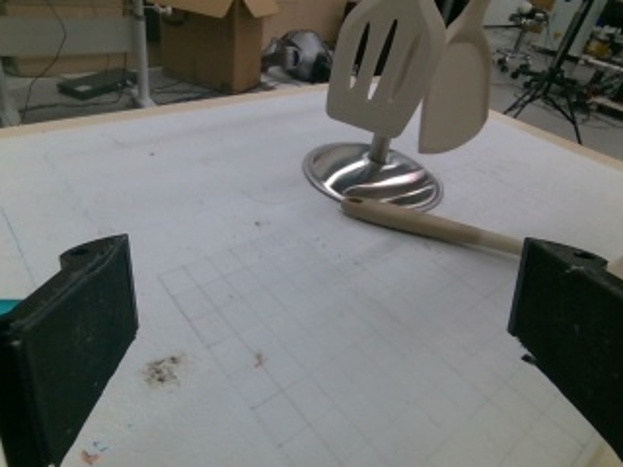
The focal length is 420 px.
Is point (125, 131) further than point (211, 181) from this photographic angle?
Yes

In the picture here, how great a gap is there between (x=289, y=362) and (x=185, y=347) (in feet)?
0.202

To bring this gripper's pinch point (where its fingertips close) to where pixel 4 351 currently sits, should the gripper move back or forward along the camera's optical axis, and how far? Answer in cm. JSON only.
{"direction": "back", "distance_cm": 6.1}

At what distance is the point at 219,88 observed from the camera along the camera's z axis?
2376 millimetres

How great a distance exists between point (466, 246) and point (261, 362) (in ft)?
0.724

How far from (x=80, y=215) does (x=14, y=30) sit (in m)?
1.727

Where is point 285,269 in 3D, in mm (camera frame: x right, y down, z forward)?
(-20, 27, 315)

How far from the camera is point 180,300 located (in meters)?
0.273

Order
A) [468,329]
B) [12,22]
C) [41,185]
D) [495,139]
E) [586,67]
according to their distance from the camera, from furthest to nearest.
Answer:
[586,67], [12,22], [495,139], [41,185], [468,329]

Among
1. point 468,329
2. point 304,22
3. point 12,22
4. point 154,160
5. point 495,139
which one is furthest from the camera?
point 304,22

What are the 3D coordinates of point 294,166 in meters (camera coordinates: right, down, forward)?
(-0.018, -0.071, 0.448)

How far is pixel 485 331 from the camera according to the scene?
0.975 feet

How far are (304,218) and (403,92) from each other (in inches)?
5.12

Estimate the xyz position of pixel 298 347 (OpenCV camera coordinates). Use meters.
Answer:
(-0.008, 0.070, 0.259)

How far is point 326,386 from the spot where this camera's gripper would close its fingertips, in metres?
0.150

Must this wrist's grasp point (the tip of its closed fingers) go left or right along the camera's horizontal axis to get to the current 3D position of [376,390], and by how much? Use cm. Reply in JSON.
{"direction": "right", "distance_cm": 3.6}

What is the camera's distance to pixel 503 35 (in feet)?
12.090

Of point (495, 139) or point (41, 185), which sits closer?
point (41, 185)

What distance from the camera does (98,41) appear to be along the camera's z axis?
5.736ft

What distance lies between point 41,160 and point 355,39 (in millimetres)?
305

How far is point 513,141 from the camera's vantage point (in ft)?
1.999

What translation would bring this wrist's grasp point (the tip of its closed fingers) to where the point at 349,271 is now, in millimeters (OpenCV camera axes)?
(27, 22, 212)

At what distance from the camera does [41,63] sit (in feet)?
6.925

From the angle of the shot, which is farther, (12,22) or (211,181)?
(12,22)

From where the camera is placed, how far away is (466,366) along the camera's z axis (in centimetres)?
27.0

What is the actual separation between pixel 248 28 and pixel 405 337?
90.91 inches

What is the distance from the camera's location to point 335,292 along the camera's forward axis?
0.996 feet
